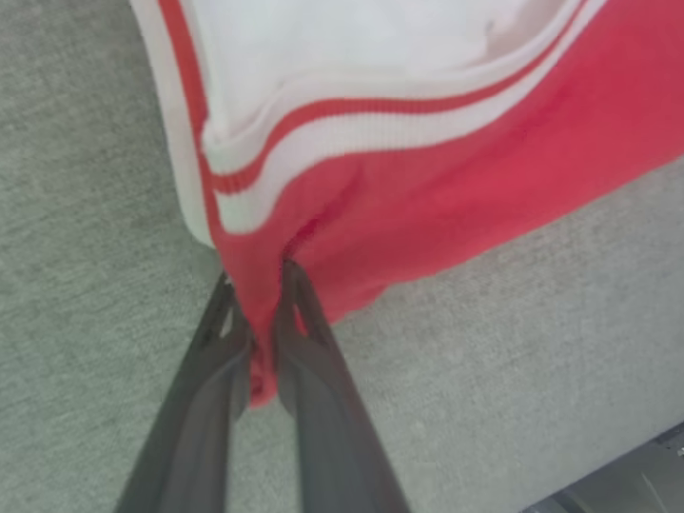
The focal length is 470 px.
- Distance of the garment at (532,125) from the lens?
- 113 mm
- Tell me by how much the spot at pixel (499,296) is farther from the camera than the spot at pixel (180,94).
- 45 mm
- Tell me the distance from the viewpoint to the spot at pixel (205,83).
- 87 mm
